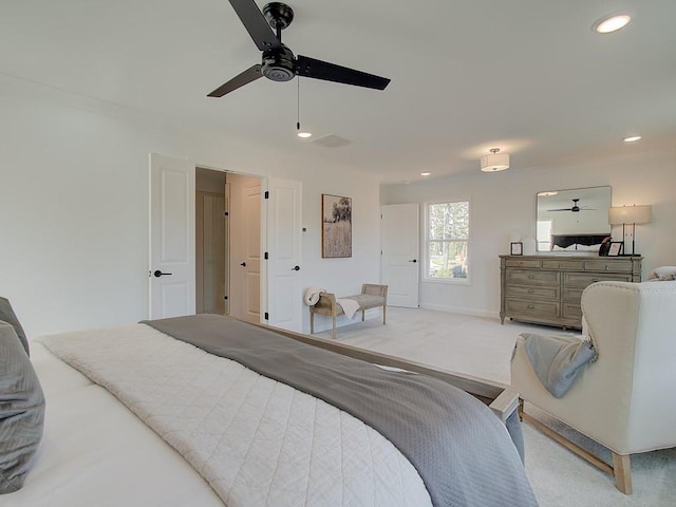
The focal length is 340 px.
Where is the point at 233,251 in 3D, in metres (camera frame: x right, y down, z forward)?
(-1.70, -0.03, 5.62)

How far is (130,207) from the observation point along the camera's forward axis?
325cm

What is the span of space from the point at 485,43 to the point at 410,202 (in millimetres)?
4996

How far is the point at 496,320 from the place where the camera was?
571 centimetres

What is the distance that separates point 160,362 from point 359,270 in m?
4.50

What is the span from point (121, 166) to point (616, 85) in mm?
4253

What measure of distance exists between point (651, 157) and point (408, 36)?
4.58 meters

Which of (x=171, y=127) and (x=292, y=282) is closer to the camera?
(x=171, y=127)

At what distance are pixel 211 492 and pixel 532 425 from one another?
2.36m

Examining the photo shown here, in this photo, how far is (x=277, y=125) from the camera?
3586 millimetres

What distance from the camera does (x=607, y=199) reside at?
4953mm

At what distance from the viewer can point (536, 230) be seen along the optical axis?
5570 millimetres

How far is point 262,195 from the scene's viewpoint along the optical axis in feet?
14.4

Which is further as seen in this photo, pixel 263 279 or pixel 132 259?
pixel 263 279

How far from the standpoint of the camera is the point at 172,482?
2.43ft

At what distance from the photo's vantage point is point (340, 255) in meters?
5.41

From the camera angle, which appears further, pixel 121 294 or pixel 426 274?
pixel 426 274

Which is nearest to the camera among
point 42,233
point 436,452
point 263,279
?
point 436,452

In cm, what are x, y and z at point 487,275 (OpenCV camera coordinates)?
(264, 38, 608)

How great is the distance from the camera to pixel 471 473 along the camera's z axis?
0.93 meters

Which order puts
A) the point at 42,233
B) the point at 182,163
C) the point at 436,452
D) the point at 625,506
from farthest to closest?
1. the point at 182,163
2. the point at 42,233
3. the point at 625,506
4. the point at 436,452

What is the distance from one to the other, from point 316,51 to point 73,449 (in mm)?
2356

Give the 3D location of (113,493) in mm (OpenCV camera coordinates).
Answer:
(-454, 487, 698)
